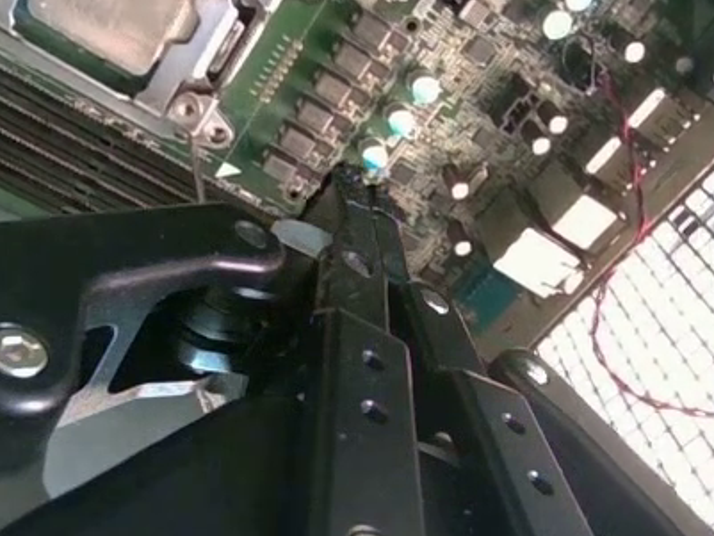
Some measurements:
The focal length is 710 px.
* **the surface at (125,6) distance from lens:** 19.2 cm
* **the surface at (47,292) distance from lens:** 7.6 cm
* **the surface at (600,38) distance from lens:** 21.5 cm
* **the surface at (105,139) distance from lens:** 21.7 cm
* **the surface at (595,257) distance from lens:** 22.3 cm
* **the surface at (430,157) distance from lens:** 23.3 cm
